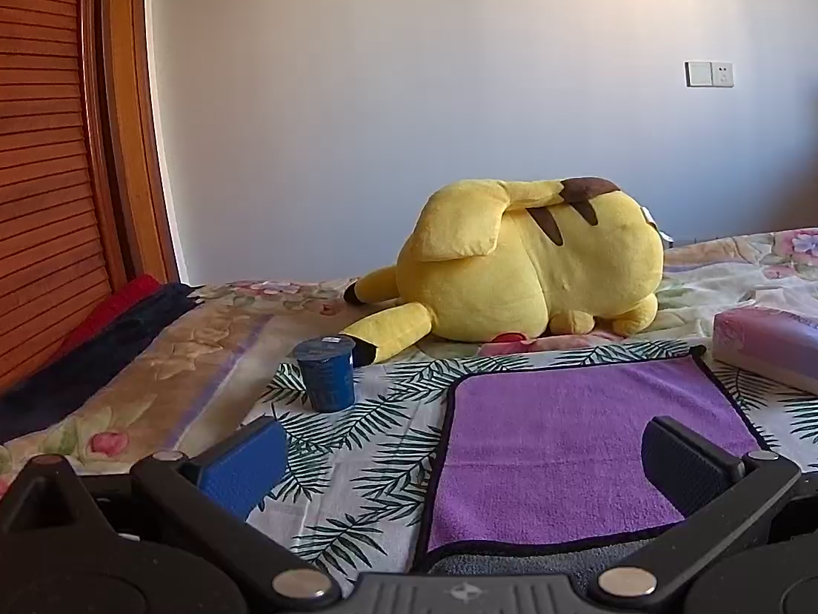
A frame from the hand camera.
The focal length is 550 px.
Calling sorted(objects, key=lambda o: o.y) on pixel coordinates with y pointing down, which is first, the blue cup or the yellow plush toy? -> the yellow plush toy
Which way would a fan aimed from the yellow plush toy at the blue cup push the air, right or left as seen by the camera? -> left
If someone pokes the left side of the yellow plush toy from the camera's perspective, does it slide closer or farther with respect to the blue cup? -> farther
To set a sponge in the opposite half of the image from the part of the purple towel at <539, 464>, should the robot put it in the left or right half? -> left
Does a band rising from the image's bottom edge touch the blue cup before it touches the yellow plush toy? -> yes
